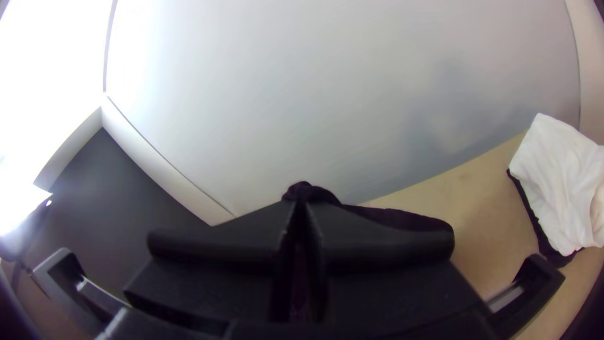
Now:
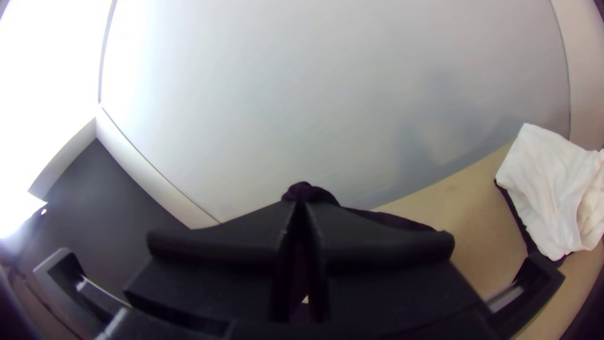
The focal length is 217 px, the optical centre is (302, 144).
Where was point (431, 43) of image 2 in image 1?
[443, 28]
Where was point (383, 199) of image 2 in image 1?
[392, 187]
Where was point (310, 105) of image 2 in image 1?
[320, 90]
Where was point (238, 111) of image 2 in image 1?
[246, 97]
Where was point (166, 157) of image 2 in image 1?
[173, 146]
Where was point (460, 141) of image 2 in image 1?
[471, 129]
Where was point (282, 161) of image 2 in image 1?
[291, 147]
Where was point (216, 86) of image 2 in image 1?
[223, 72]
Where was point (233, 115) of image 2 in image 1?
[241, 101]
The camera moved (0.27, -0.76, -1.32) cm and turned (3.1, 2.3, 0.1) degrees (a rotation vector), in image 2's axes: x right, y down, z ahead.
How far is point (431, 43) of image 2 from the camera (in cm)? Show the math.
In image 1: (443, 28)
Lens distortion: too large to triangulate
Depth: about 39.9 cm
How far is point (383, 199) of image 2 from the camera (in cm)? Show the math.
In image 1: (392, 187)
Lens distortion: too large to triangulate
Depth: about 74.0 cm
